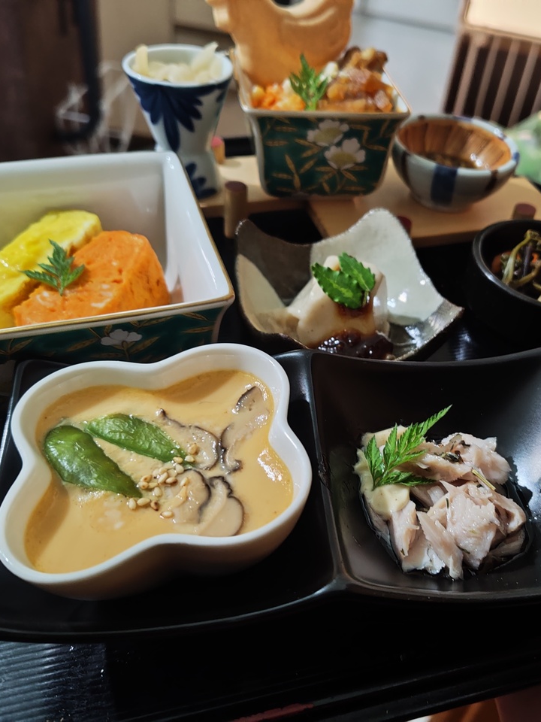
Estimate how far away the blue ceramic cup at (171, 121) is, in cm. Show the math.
Edges: (153, 45), (215, 192)
Real size: about 8.5 cm
Apparent size = sqrt((215 - 153)^2 + (192 - 45)^2) = 160 px
Focal length: about 640 px
Distance = focal length * real size / apparent size = 640 * 8.5 / 160 = 34.0 cm
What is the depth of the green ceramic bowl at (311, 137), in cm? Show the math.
Edges: (243, 111), (410, 111)
Real size: about 9.7 cm
Apparent size = 410 - 243 = 167 px
Distance = focal length * real size / apparent size = 640 * 9.7 / 167 = 37.2 cm
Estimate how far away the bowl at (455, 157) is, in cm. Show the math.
Edges: (392, 159), (518, 159)
Real size: about 7.4 cm
Apparent size = 518 - 392 = 126 px
Distance = focal length * real size / apparent size = 640 * 7.4 / 126 = 37.6 cm
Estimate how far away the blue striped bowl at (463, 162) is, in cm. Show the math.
Edges: (392, 158), (519, 158)
Real size: about 7.5 cm
Apparent size = 519 - 392 = 127 px
Distance = focal length * real size / apparent size = 640 * 7.5 / 127 = 37.8 cm
